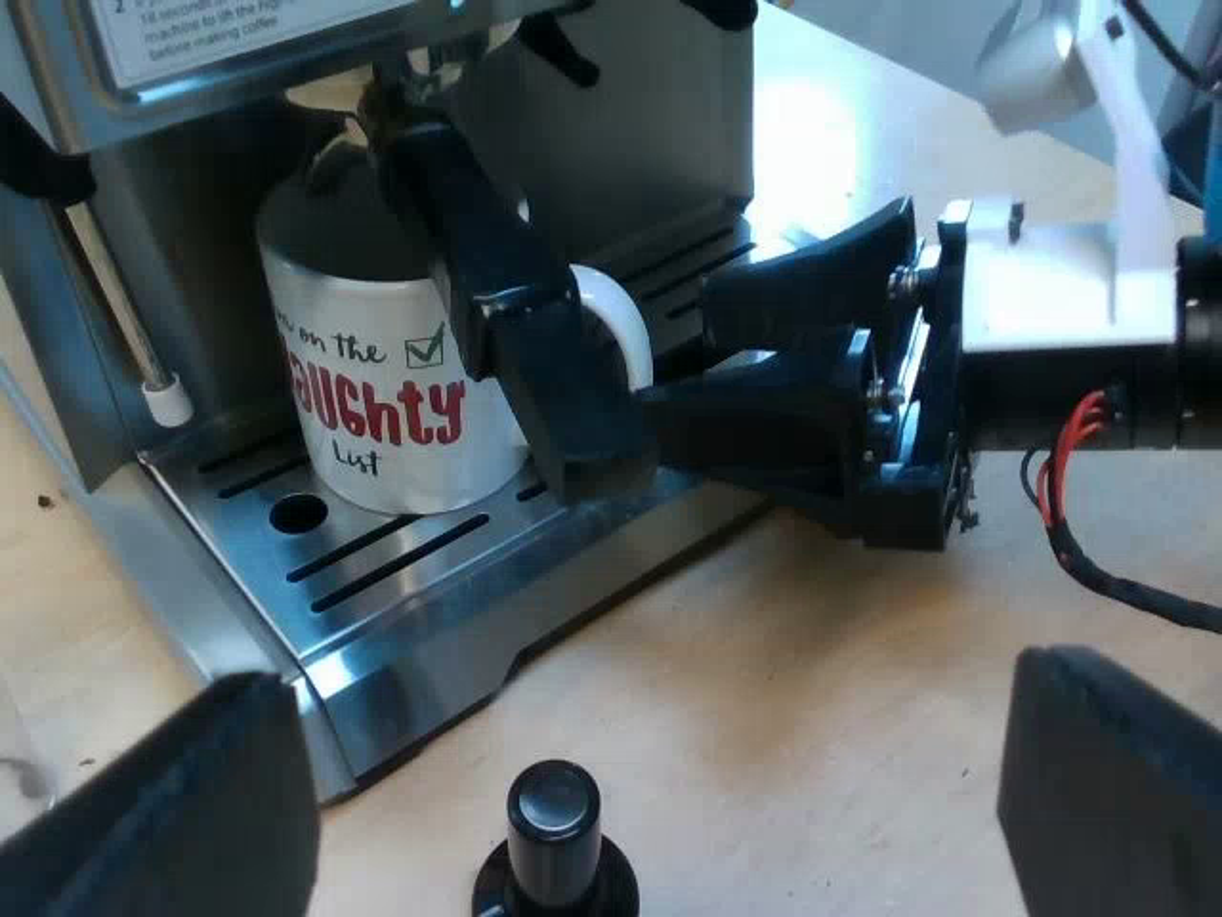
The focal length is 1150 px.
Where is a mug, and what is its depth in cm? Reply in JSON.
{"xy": [413, 438], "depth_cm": 36.0}
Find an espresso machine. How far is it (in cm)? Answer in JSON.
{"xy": [155, 125], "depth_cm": 22.9}
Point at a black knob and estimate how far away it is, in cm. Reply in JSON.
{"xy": [558, 868], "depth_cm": 30.6}
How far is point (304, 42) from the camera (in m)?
0.239
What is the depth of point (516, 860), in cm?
31.4
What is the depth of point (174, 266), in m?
0.363
